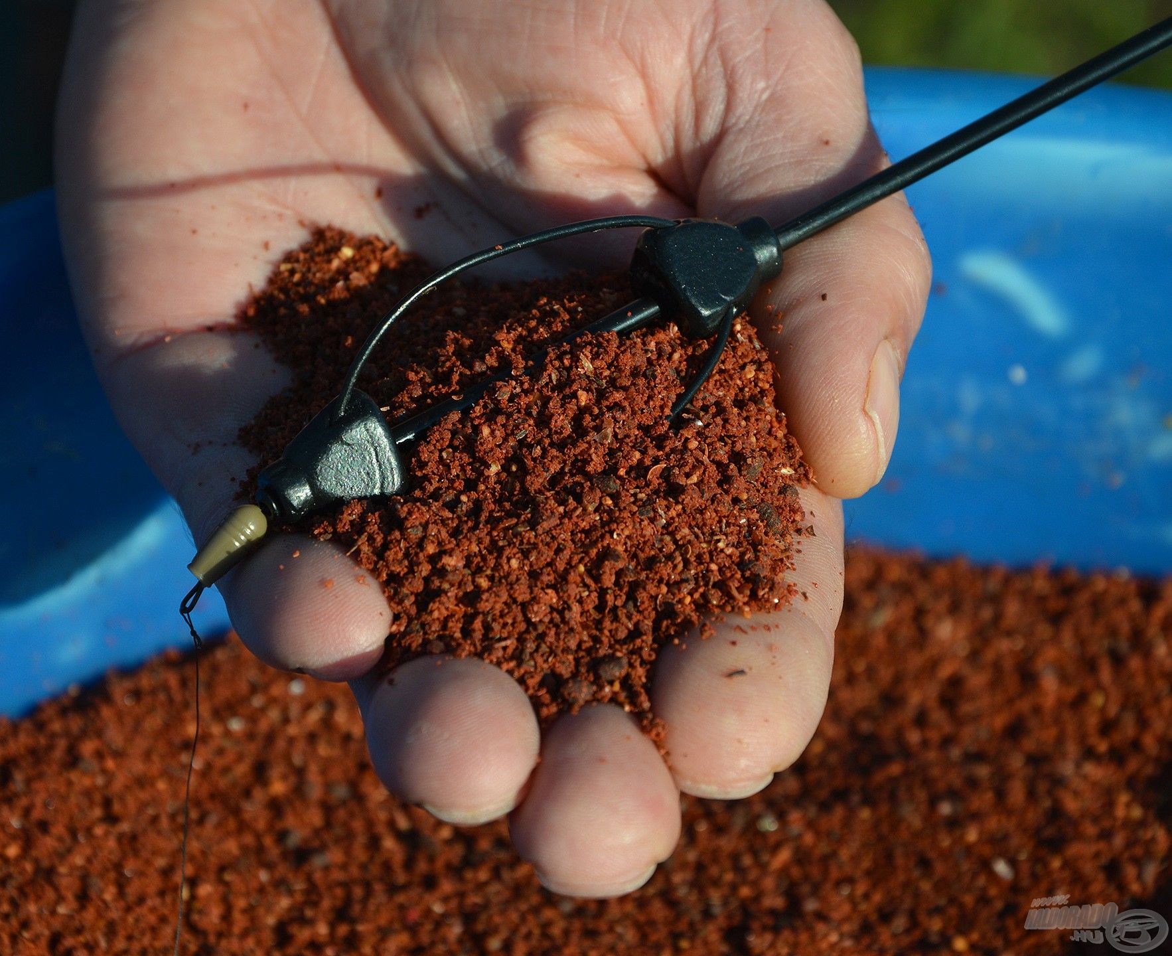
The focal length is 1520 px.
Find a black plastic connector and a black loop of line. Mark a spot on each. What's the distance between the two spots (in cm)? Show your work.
Black plastic connector: at (705, 270), depth ≈ 16.7 cm
Black loop of line: at (480, 261), depth ≈ 17.0 cm
Difference in the image plane ≈ 2.5 cm
Depth difference = 17.0 - 16.7 = 0.3 cm
Straight-line distance = √(difference in the image plane² + depth difference²) = √(2.5² + 0.3²) = 2.5 cm
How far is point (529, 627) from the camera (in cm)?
15.5
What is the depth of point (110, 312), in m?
0.192
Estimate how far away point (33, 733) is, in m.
0.219
